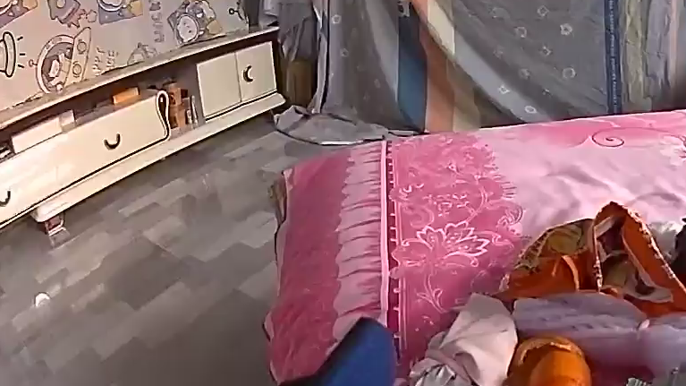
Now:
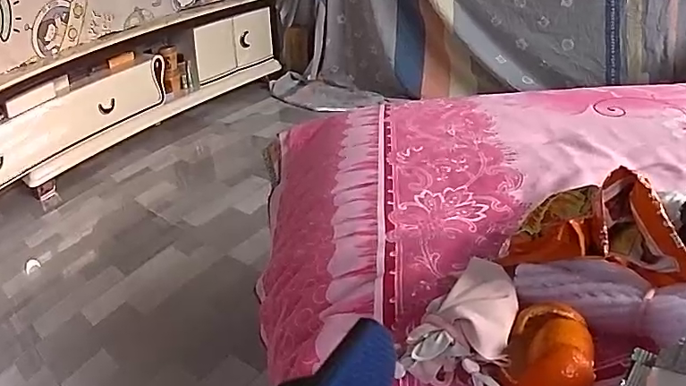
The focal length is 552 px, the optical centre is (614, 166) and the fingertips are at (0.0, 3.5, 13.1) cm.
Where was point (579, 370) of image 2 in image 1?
out of view
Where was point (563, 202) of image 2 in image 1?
[560, 237]
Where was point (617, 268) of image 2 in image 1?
[613, 300]
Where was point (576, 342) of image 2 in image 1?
[573, 374]
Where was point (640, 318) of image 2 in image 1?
[636, 348]
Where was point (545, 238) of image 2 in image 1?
[542, 273]
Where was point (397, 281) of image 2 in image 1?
[401, 317]
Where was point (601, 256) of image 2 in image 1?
[596, 289]
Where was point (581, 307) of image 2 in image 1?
[578, 339]
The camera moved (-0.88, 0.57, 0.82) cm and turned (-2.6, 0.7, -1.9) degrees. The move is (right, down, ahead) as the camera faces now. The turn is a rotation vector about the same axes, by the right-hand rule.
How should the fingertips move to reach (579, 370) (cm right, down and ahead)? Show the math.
Same point in image 1: out of view, so can't triangulate
Depth by eye ~ 24.6 cm
Right of the camera ~ -1.7 cm
Down from the camera ~ 9.5 cm
From the fingertips = (right, down, depth) - fingertips = (-1.7, 9.5, 24.6) - (0.0, 3.5, 13.1) = (-1.7, 6.0, 11.5) cm
Between the fingers? no
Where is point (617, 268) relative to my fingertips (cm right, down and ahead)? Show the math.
Same point in image 1: (613, 300)
Lens distortion: small
Corrected for the turn = (613, 300) rotated by (2.6, -0.7, 1.9) degrees = (602, 274)
Shift in x = 602 - 617 = -15 px
Pixels from centre = 602 - 614 = -12 px
Depth = (focal length * move right - pixels from centre * move ahead) / shift = (552 * (-0.88) - (-12) * 0.82) / (-15) = (-485.76 - (-9.84)) / (-15) = -475.92 / (-15) = 31.7 cm
Right of the camera = (x - centre x) * depth / focal length = (617 - 614) * 31.7 / 552 = 0.2 cm
Down from the camera = (y - centre y) * depth / focal length = (268 - 166) * 31.7 / 552 = 5.9 cm
From the fingertips = (right, down, depth) - fingertips = (0.2, 5.9, 31.7) - (0.0, 3.5, 13.1) = (0.2, 2.4, 18.6) cm
Between the fingers? no
